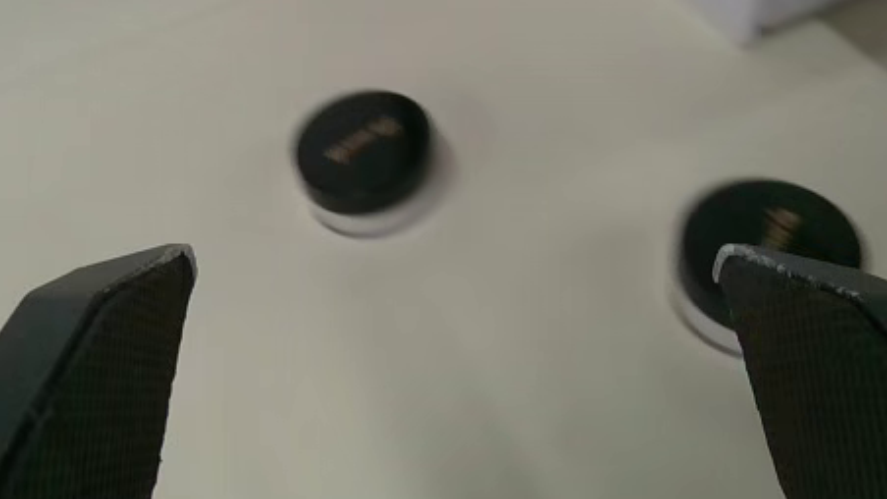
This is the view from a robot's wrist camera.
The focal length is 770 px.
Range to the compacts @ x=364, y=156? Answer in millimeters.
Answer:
Approximately 281mm.
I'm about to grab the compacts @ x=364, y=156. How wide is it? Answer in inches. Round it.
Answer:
2in, roughly.
